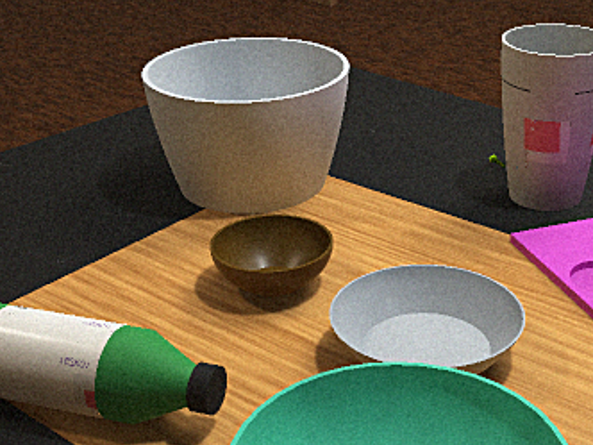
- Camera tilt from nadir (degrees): 63
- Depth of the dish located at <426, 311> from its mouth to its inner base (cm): 2.8
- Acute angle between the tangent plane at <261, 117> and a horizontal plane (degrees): 84
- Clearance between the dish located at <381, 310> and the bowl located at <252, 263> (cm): 3.5
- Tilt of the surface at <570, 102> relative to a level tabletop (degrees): 86
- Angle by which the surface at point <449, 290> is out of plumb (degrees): 36
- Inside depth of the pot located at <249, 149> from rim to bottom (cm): 10.8
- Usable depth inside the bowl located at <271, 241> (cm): 3.3
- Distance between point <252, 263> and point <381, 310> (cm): 12.6
